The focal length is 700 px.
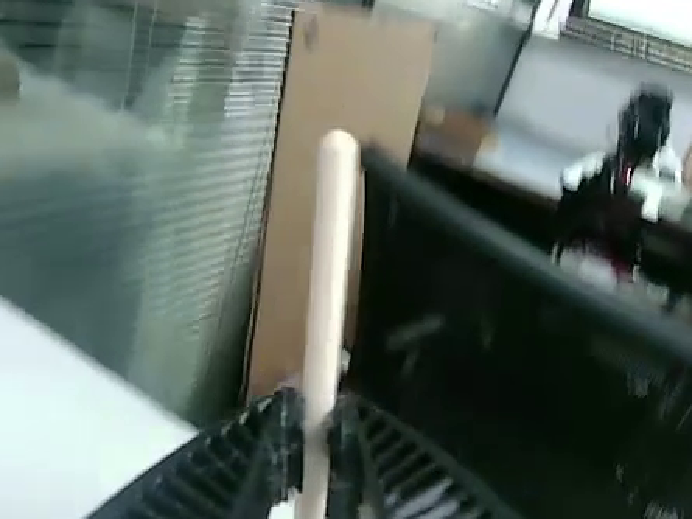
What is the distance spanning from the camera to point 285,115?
1.097 m

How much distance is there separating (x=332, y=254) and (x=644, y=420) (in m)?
0.483

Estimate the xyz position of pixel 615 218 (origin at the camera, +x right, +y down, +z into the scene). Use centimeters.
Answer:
(42.6, -6.5, 112.1)

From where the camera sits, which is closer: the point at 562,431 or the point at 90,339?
the point at 562,431

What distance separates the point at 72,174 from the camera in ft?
3.018

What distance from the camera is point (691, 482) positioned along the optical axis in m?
0.558

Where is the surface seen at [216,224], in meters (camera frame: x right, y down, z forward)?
(-0.219, -0.059, 1.193)

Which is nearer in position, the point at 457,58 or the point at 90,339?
the point at 90,339

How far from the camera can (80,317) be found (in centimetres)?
101.5

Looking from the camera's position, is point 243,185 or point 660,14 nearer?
point 243,185

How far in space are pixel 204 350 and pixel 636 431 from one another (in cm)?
89.1

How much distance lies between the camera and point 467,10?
163.6 centimetres

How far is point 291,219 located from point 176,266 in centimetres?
20.6

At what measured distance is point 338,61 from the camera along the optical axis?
45.36 inches

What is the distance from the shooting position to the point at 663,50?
6.161 ft

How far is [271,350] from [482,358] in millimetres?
705

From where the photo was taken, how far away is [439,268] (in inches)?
23.27
